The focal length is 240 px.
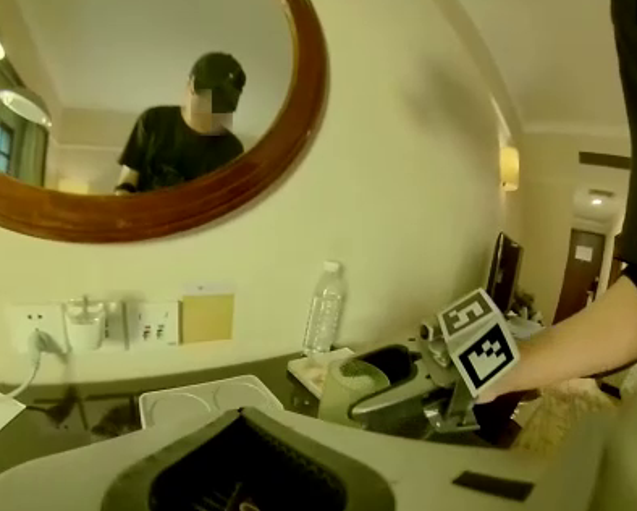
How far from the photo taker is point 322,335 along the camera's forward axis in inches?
21.57

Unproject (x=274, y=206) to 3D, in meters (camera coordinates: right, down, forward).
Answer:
(-0.083, -0.097, 0.469)

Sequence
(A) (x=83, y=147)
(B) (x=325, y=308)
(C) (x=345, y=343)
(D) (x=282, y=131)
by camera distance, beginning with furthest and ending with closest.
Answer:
(C) (x=345, y=343) > (B) (x=325, y=308) > (D) (x=282, y=131) > (A) (x=83, y=147)

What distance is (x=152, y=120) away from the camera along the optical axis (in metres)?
0.296

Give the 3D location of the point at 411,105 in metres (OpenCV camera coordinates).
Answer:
(0.327, -0.488, 0.783)

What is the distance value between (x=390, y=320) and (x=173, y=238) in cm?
73.1

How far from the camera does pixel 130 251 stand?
11.72 inches

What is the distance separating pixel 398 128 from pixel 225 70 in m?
0.541

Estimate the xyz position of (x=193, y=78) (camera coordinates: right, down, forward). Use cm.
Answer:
(-18.4, -30.5, 33.0)

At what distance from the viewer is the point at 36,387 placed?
17.9 centimetres

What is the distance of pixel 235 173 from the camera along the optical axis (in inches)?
15.11

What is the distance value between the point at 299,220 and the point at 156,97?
1.140 ft

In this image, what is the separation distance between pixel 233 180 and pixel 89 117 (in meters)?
0.247

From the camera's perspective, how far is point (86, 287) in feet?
0.829

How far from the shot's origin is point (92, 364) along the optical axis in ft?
0.849

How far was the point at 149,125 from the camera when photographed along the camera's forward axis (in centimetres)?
29.4

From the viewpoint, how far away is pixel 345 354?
54.7cm

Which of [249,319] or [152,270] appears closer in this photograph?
[152,270]

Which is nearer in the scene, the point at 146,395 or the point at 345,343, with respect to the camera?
the point at 146,395

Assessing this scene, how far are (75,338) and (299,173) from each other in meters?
0.493

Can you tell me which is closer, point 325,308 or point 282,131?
point 282,131

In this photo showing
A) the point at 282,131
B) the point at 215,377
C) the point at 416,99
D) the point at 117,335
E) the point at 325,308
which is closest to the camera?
the point at 117,335

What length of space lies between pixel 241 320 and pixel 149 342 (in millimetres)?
181
